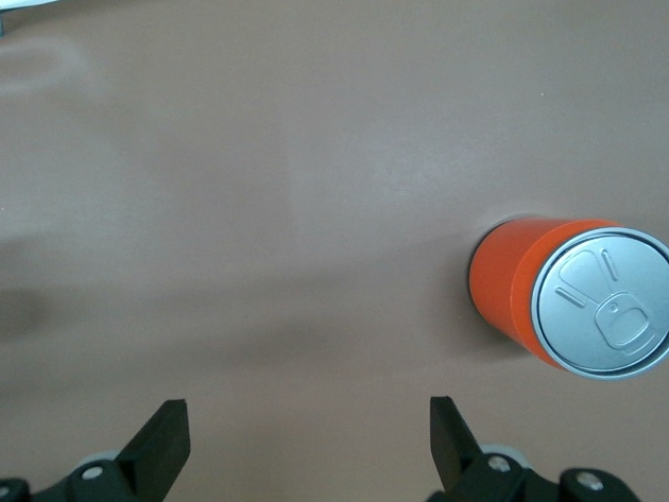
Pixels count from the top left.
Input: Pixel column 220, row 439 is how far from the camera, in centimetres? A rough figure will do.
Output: 67 cm
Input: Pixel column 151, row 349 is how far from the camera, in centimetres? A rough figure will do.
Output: 66 cm
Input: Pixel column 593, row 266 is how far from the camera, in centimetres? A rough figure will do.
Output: 43 cm
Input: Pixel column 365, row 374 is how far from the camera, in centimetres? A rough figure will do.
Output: 65 cm
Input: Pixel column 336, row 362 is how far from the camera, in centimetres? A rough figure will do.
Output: 65 cm
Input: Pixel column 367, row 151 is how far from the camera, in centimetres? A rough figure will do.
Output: 62 cm
